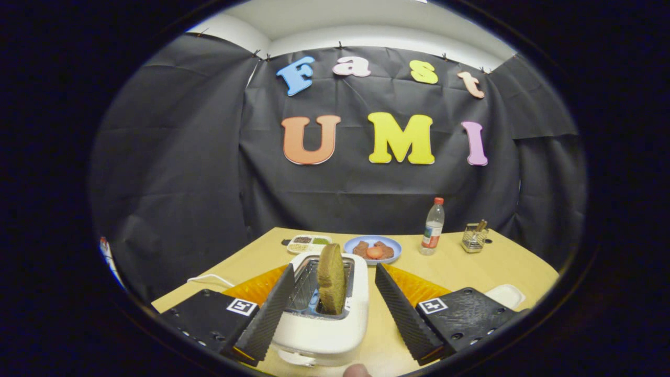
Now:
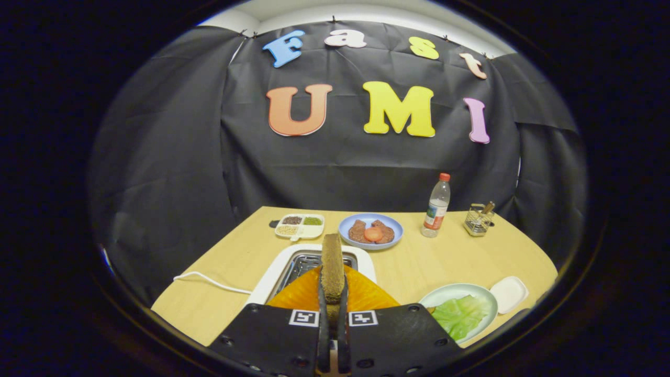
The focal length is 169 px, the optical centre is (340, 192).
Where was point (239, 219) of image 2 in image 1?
[251, 237]
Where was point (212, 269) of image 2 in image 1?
[227, 275]
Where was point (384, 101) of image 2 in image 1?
[387, 132]
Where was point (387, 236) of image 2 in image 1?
[386, 254]
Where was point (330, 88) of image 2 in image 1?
[338, 119]
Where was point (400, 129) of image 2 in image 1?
[401, 158]
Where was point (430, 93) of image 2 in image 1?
[429, 121]
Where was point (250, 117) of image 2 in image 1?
[267, 144]
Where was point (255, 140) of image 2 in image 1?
[271, 166]
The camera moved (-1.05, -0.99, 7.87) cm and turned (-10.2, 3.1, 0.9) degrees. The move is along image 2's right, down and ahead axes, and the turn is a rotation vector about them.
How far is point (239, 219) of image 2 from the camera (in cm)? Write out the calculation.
Same point in image 1: (251, 237)
Lens distortion: too large to triangulate
Estimated depth ≈ 85.7 cm
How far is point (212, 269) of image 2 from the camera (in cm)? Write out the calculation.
Same point in image 1: (227, 275)
Lens distortion: too large to triangulate
Estimated depth ≈ 29.6 cm
